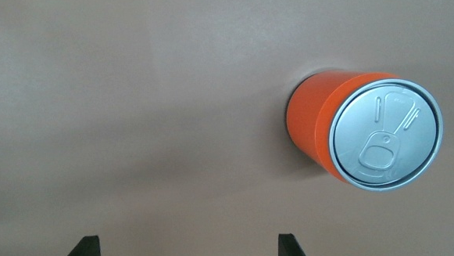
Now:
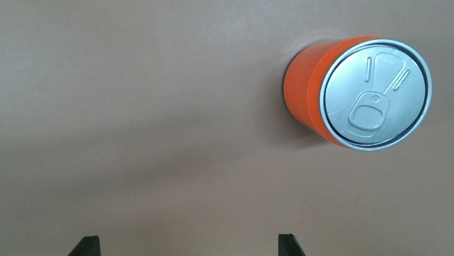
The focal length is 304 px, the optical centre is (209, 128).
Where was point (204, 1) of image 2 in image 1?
[203, 32]
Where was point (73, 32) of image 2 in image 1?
[67, 66]
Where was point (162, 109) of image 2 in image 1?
[162, 142]
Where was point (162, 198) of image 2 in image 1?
[164, 233]
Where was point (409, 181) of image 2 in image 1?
[415, 207]
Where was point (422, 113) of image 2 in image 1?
[433, 151]
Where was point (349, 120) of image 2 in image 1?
[359, 161]
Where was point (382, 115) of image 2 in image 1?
[393, 155]
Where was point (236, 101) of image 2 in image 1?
[238, 132]
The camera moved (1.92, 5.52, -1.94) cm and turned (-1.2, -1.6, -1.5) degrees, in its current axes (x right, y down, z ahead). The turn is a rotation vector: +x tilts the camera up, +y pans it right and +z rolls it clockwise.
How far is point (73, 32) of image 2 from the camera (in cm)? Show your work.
Match in image 1: (67, 66)
Lens distortion: small
Corrected for the turn = (67, 66) rotated by (1.2, 1.6, 1.5) degrees = (78, 57)
Shift in y = 57 - 32 = 25 px
Pixels from centre = 57 - 128 = -71 px
Depth = (focal length * move down - pixels from centre * move ahead) / shift = (304 * 5.52 - (-71) * (-1.94)) / 25 = (1678.08 - 137.74) / 25 = 1540.34 / 25 = 61.6 cm
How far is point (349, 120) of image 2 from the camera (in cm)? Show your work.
Match in image 1: (359, 161)
Lens distortion: small
Corrected for the turn = (359, 161) rotated by (1.2, 1.6, 1.5) degrees = (369, 159)
Shift in y = 159 - 120 = 39 px
Pixels from centre = 159 - 128 = 31 px
Depth = (focal length * move down - pixels from centre * move ahead) / shift = (304 * 5.52 - 31 * (-1.94)) / 39 = (1678.08 - (-60.14)) / 39 = 1738.22 / 39 = 44.6 cm
